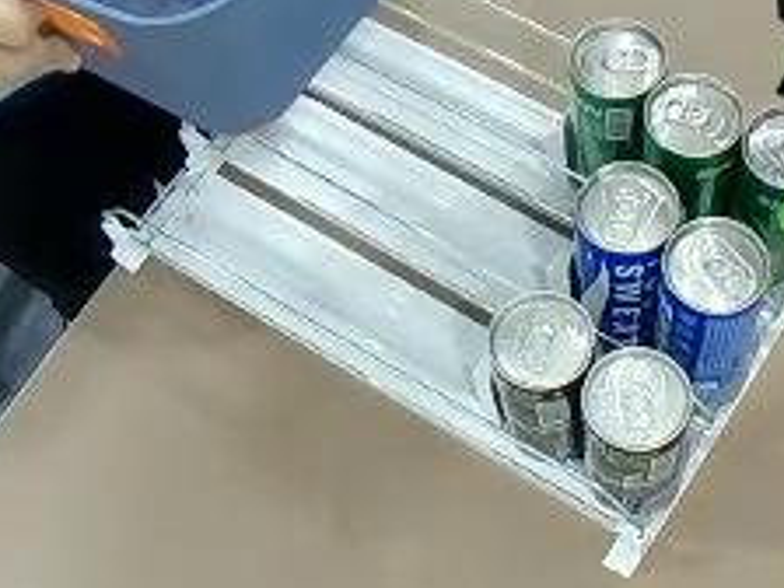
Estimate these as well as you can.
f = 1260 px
(1) I'm curious how wide the black aluminium drink can near (540, 330) is. Tell me briefly.
Solution: In reality, the black aluminium drink can near (540, 330) is 0.043 m wide.
(2) Say the depth of the black aluminium drink can near (540, 330). Tell me briefly.
Solution: The black aluminium drink can near (540, 330) appears at a camera distance of 0.602 m.
